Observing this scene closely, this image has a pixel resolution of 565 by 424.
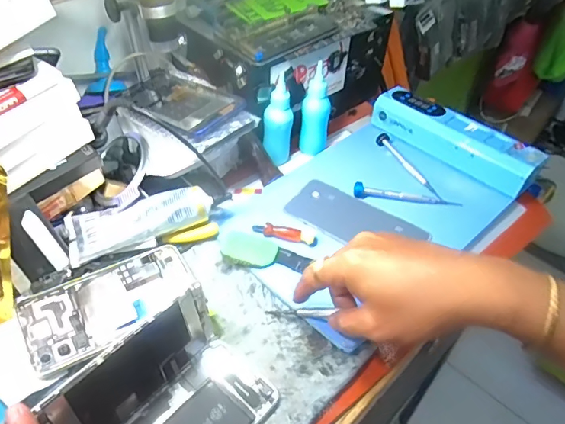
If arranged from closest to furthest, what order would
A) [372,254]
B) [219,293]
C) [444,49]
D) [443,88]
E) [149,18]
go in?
1. [372,254]
2. [219,293]
3. [149,18]
4. [444,49]
5. [443,88]

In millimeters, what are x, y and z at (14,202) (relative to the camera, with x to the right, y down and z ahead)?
(-247, -9, 399)

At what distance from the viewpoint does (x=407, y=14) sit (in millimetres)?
820

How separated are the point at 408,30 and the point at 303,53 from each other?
1.279ft

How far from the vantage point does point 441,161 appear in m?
0.592

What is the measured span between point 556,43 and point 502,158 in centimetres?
120.3

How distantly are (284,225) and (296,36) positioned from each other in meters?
0.223

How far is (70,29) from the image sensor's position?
562mm

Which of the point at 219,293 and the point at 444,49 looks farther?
the point at 444,49

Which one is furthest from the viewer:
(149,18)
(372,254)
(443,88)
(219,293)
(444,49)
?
(443,88)

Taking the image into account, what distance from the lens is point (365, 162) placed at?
58.7 centimetres

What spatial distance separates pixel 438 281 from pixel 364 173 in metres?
0.272

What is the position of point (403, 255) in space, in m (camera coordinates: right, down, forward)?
(0.085, 0.031, 0.329)

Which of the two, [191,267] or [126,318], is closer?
[126,318]

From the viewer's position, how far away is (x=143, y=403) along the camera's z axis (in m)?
0.355

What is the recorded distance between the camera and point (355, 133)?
639mm

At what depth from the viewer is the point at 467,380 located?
4.168 ft

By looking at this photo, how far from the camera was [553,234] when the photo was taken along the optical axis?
1.530 meters

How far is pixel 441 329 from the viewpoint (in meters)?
0.318

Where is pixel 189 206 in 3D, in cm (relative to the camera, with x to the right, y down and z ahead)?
(-9.5, -0.6, 45.5)

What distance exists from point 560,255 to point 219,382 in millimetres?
1516

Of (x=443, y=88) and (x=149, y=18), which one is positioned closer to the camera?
(x=149, y=18)

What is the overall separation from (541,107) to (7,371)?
2138mm
